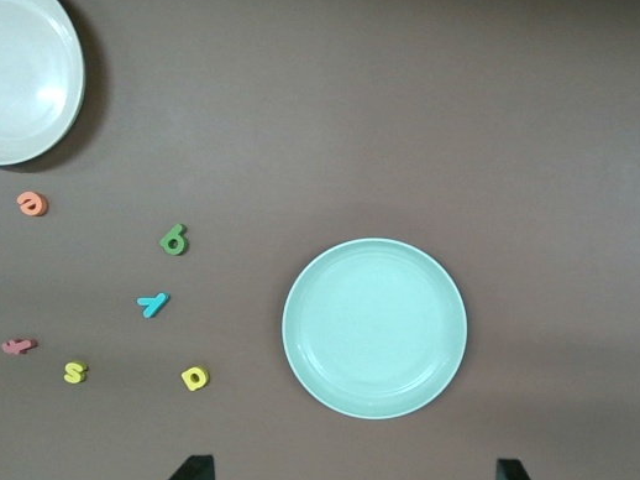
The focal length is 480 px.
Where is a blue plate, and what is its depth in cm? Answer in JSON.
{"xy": [376, 321], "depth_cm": 53.4}
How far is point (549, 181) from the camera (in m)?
0.51
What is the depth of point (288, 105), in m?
0.51
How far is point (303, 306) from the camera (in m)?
0.52
